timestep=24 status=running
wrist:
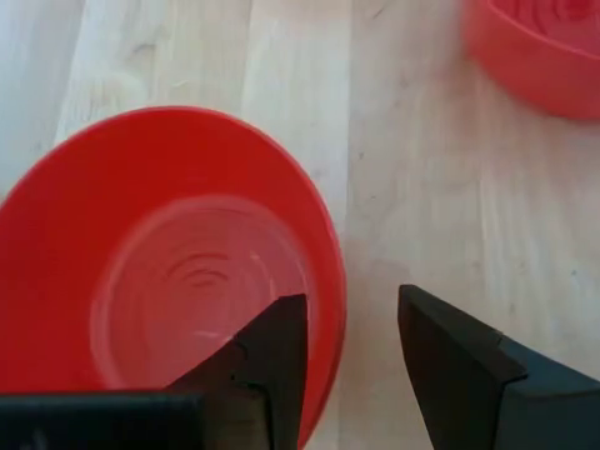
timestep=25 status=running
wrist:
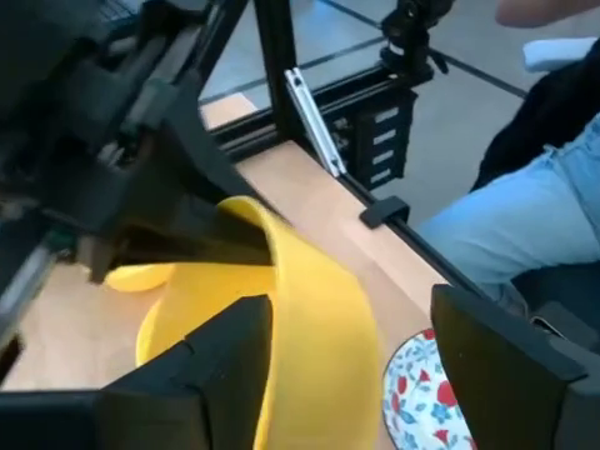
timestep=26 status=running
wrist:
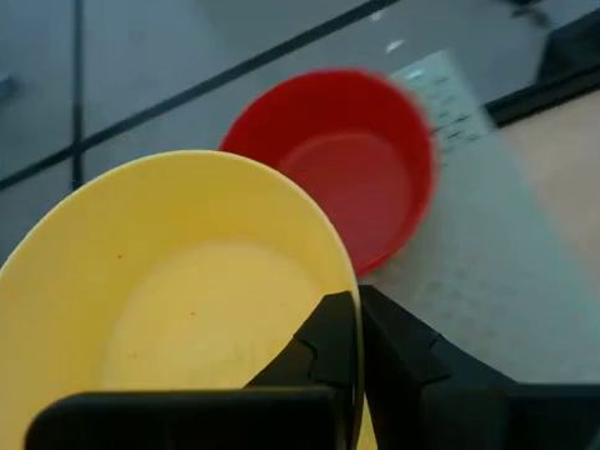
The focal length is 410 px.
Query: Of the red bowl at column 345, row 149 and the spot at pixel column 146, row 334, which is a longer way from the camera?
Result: the red bowl at column 345, row 149
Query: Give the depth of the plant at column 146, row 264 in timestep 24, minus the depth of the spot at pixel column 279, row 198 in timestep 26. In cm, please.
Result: 3.0 centimeters
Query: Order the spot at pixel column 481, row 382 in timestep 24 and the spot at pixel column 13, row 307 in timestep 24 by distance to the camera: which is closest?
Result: the spot at pixel column 481, row 382 in timestep 24
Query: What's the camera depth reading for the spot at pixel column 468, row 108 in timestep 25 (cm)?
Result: 214.4 centimeters
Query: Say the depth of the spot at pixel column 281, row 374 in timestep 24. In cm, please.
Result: 6.8 centimeters
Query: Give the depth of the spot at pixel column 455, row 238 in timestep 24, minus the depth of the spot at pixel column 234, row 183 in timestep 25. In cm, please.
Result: -2.1 centimeters
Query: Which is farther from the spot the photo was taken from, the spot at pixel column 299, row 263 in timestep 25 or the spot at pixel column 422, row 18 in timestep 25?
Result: the spot at pixel column 422, row 18 in timestep 25
